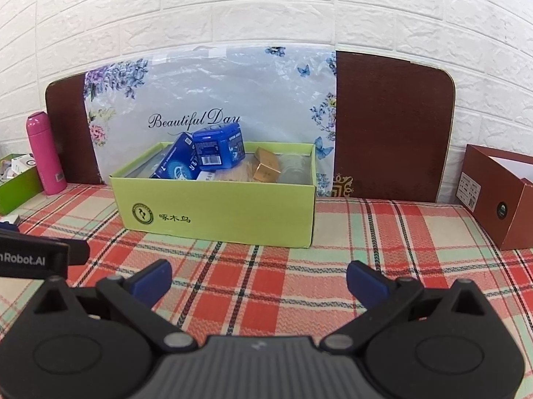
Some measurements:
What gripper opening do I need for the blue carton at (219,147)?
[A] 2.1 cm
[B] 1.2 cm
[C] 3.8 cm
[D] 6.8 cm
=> D
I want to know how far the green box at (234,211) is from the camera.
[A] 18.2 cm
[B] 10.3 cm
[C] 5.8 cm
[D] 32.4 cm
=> D
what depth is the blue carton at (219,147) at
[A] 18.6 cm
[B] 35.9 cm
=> B
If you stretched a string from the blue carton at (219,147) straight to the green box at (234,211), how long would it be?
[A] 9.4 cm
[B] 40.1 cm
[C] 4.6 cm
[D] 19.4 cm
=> A
